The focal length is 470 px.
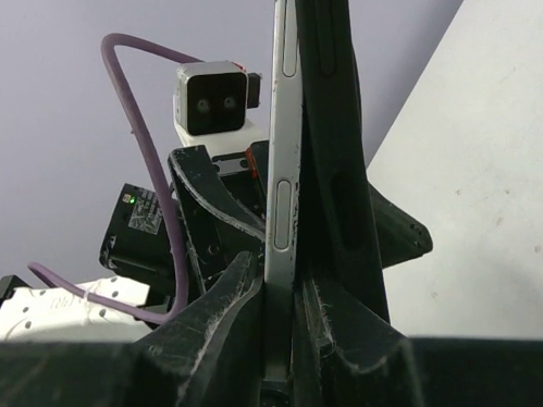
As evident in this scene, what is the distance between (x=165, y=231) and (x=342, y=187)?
241 millimetres

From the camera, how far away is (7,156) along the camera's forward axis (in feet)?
2.280

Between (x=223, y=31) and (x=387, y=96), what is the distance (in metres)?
0.281

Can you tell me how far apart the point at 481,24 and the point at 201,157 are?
1.693 ft

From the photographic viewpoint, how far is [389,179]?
0.682 metres

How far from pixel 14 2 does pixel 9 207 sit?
293 mm

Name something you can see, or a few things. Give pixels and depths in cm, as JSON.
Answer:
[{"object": "black phone case", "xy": [328, 103], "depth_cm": 11.1}]

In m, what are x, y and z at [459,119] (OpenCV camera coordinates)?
(0.236, -0.106, 0.583)

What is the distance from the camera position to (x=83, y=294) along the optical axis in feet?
1.464

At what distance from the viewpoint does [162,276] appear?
364mm

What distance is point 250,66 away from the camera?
0.706 meters

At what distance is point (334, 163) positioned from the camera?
117mm

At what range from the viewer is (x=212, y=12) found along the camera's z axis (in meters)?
0.671

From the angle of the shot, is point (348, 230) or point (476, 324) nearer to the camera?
point (348, 230)

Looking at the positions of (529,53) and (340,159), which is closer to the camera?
(340,159)

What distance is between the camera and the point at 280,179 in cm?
11.2

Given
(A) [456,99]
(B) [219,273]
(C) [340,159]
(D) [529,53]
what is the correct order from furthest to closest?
(A) [456,99] > (D) [529,53] > (B) [219,273] > (C) [340,159]

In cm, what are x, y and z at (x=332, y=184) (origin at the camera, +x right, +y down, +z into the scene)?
(1.5, -0.5, 11.9)
